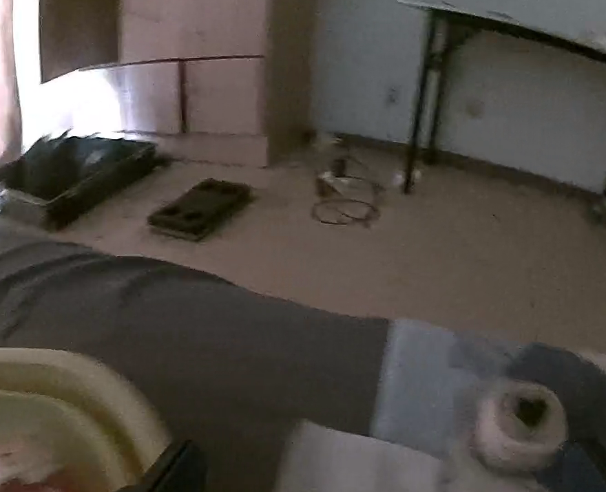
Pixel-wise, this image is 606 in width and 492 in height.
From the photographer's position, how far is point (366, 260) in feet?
4.075

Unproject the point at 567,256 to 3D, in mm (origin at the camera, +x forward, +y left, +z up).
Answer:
(1312, -934, -6)

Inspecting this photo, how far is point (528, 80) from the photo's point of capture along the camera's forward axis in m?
1.595

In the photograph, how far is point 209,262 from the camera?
4.007 feet

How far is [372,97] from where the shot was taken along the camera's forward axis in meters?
1.897

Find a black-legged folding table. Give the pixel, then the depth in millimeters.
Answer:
(546, 40), 1222 millimeters

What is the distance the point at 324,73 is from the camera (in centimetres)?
191.9

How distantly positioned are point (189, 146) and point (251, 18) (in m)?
0.623

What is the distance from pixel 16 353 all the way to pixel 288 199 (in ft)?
4.476

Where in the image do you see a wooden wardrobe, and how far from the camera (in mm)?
[195, 5], 1511 mm

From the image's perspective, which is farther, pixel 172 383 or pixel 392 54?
pixel 392 54

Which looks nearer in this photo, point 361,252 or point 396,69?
point 361,252

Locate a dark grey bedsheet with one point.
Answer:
[146, 336]

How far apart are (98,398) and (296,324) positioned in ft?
0.447

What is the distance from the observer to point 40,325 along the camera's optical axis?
0.281 metres

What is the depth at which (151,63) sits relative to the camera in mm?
1689

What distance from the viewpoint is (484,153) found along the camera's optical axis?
184.6 cm

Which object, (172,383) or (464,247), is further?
(464,247)

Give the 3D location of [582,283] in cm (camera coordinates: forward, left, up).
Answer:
(118.0, -91.2, -9.2)

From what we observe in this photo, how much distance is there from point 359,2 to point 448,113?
668 mm
